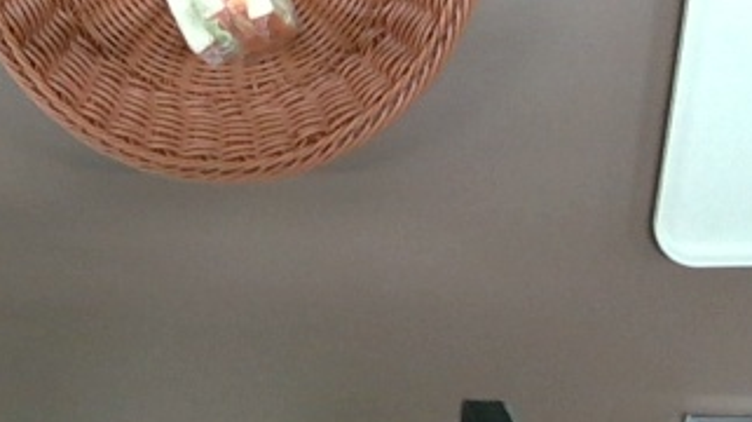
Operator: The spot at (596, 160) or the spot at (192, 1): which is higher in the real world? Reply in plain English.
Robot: The spot at (192, 1) is higher.
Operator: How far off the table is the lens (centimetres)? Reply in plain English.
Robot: It's 56.7 cm up.
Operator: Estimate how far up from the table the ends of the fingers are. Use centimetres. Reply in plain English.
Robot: I'd estimate 42.8 cm.
